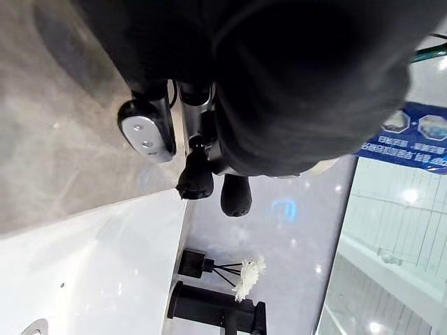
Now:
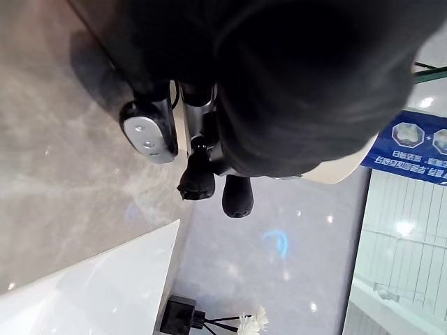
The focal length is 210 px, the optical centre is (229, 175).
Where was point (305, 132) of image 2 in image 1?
on the gripper
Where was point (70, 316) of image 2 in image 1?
[112, 253]
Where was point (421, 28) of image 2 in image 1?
on the gripper
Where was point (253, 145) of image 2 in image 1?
on the gripper
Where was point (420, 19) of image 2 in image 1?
on the gripper
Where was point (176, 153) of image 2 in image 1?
on the gripper
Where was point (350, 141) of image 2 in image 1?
on the gripper
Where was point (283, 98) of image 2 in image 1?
on the gripper
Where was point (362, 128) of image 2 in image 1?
on the gripper
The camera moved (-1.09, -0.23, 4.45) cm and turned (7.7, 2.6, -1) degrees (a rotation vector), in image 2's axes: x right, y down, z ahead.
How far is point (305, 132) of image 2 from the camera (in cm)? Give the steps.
Same point in image 1: it moves with the camera, so can't triangulate
Estimated depth ≈ 5.2 cm
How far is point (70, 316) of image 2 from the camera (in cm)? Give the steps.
Same point in image 1: (112, 253)
Lens distortion: small
Without the rotation = (112, 253) rotated by (-7.7, -2.6, 1) degrees = (89, 287)
Shift in y = 287 - 316 = -29 px
Pixels from centre = 287 - 175 = 112 px
Depth = (focal length × move down - pixels from centre × move ahead) / shift = (210 × (-0.23) - 112 × 4.45) / (-29) = (-48.3 - 498.4) / (-29) = -546.7 / (-29) = 18.9 cm
